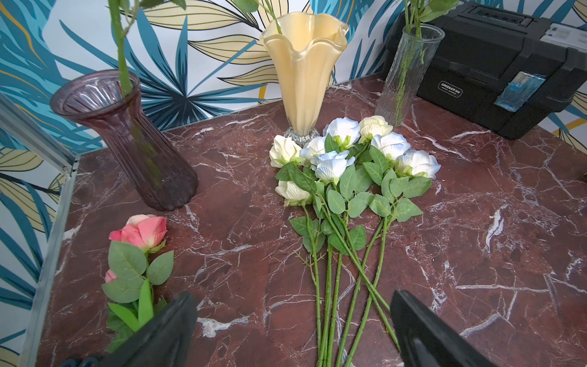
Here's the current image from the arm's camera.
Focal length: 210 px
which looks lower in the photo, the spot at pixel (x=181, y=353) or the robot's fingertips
The spot at pixel (x=181, y=353)

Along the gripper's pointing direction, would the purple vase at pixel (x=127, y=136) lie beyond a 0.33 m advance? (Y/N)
N

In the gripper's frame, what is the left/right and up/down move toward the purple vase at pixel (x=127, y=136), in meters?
Left 0.228 m and up 0.014 m

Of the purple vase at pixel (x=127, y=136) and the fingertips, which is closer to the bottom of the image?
The fingertips

